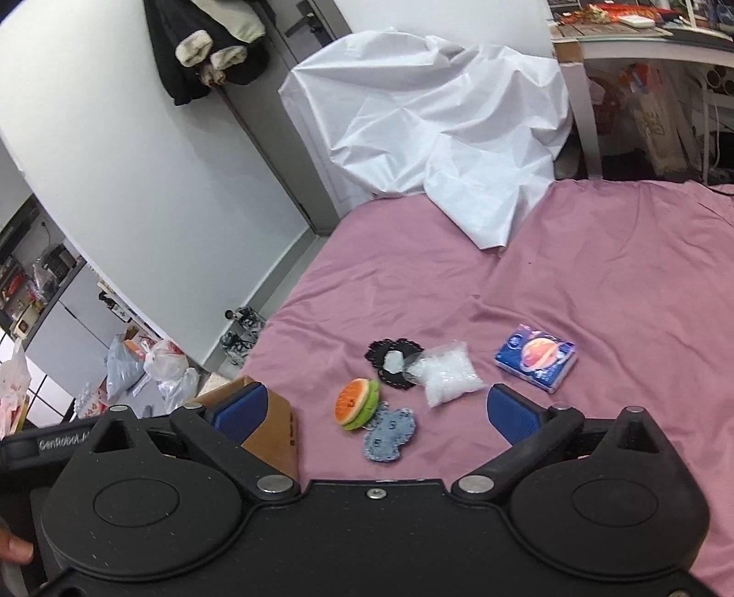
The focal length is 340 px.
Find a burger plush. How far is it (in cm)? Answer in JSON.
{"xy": [359, 403], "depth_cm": 35.4}
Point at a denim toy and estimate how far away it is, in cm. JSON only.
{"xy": [390, 434], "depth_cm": 32.7}
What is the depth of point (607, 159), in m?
0.730
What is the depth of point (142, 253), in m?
1.144
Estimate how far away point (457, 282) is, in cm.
44.9
